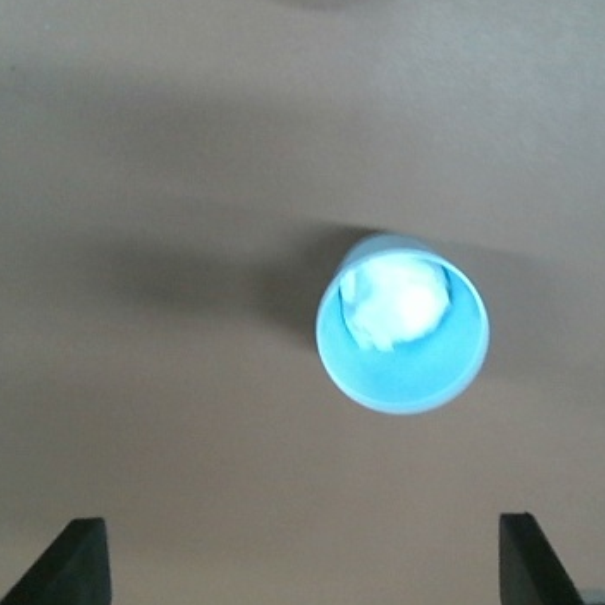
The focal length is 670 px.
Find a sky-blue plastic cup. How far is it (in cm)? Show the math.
Position in the image: (408, 380)
Opposite edges: (360, 402), (444, 258)
Apparent size = √((444 − 360)² + (402 − 258)²) = 167 px
Actual size ≈ 8.5 cm
Depth = focal length × actual size ÷ apparent size = 670 × 8.5 ÷ 167 = 34.1 cm
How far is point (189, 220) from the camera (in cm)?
36.3
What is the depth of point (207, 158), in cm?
35.3
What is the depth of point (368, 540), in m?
0.423
